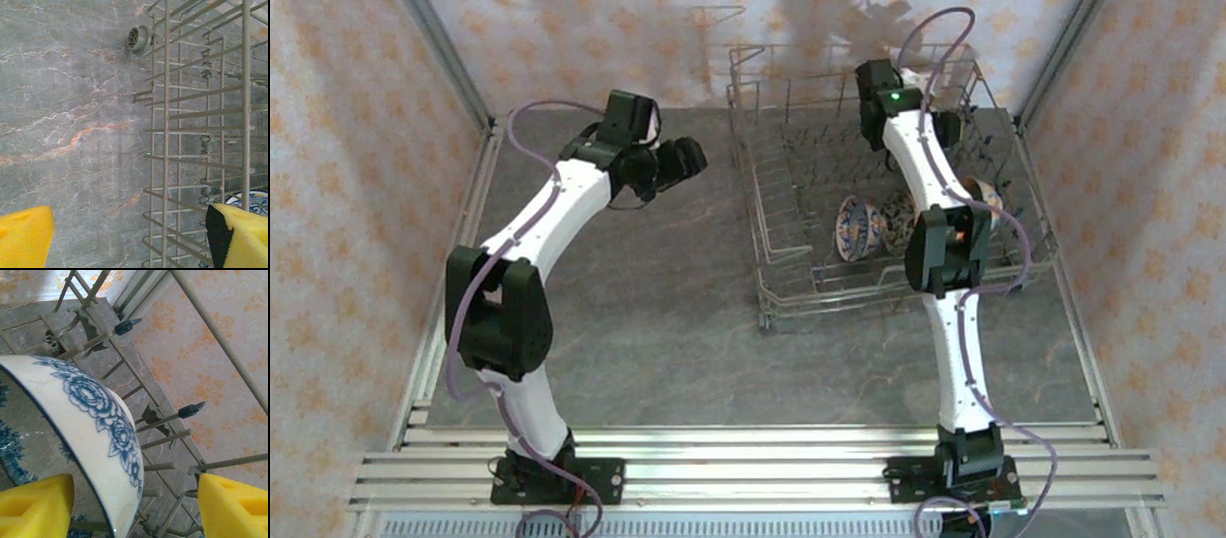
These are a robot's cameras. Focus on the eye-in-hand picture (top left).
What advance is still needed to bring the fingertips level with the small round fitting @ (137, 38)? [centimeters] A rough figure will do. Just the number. 22
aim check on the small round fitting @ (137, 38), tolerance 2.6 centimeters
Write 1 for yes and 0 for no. 0
